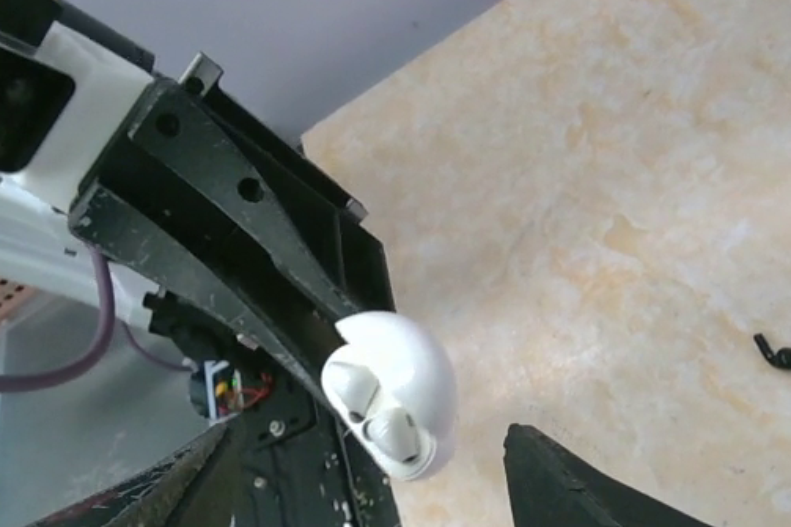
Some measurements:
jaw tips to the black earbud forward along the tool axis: 16 centimetres
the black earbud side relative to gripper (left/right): right
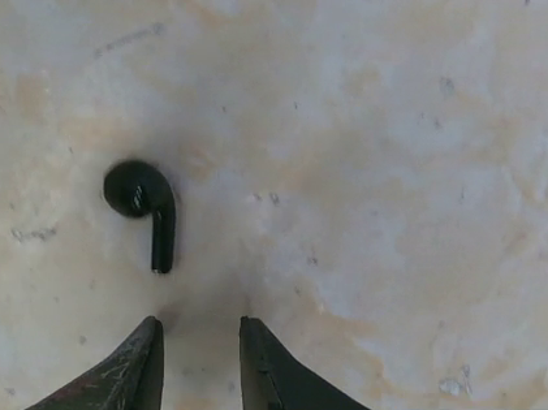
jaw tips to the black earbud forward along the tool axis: 2 centimetres
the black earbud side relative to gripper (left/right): left
